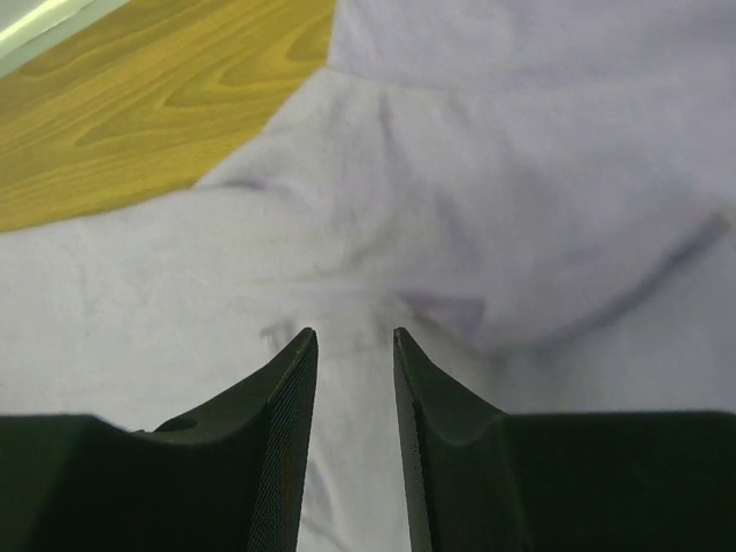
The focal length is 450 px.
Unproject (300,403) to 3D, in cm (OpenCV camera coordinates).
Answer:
(-1.7, 3.1, 11.2)

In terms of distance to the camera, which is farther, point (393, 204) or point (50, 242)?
point (50, 242)

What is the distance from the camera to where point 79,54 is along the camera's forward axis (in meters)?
0.292

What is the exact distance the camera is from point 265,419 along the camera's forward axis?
7.8cm

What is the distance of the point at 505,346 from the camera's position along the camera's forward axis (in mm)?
164

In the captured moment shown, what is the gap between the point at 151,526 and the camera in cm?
4.5

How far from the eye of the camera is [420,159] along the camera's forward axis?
17.6 cm

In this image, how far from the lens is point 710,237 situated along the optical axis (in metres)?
0.131

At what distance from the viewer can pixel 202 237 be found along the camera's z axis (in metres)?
0.241

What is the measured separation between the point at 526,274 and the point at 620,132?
0.054m

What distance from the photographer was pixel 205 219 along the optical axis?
238 millimetres

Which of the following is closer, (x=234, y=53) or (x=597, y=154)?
(x=597, y=154)

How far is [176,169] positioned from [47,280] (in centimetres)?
16.9

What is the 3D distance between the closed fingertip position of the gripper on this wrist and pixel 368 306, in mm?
44

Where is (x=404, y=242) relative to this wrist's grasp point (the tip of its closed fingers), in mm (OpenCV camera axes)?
(19, -34, 33)

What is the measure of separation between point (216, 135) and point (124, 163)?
0.083 m

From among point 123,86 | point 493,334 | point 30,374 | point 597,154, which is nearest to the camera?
point 597,154

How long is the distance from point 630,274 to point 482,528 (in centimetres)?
12.3

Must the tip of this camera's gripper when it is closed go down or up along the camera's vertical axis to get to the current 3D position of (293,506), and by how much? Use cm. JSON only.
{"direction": "down", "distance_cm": 3.2}

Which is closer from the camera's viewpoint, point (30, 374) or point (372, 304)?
point (372, 304)

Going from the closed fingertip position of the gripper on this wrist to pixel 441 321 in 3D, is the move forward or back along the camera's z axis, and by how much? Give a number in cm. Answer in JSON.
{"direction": "forward", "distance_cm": 2.7}

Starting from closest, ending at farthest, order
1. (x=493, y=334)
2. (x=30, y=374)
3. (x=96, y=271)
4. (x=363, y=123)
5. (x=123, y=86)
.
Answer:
(x=493, y=334) → (x=363, y=123) → (x=123, y=86) → (x=96, y=271) → (x=30, y=374)

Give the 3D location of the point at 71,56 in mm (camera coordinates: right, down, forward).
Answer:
(-199, -147, 297)

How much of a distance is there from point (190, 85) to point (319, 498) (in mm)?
222

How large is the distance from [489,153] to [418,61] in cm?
4.7

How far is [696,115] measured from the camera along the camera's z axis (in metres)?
0.131

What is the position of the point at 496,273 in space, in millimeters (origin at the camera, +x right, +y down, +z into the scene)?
(45, -2, 164)
